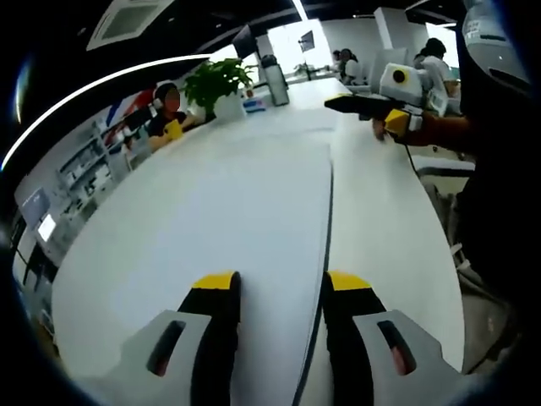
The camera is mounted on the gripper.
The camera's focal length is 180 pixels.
**Under 10 cm from the camera, the surface at column 176, row 197? Yes or no?**
no

**From the camera's point of view, which is nearer: the surface at column 216, row 194 or the surface at column 397, row 218?**
the surface at column 397, row 218

**So how much further back is the surface at column 244, row 282 than the surface at column 267, row 345, then, in centimetres?**
4.1 cm

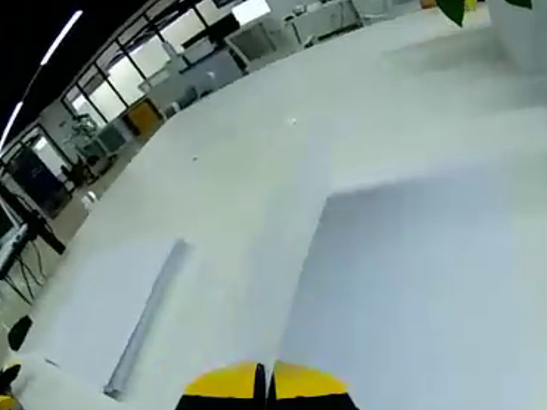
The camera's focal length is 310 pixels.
**Under 10 cm from the camera, the surface at column 186, row 366? Yes or no?**
no

**From the camera's point of view, which is nearer: the surface at column 468, row 394 or the surface at column 420, row 224?**
the surface at column 468, row 394

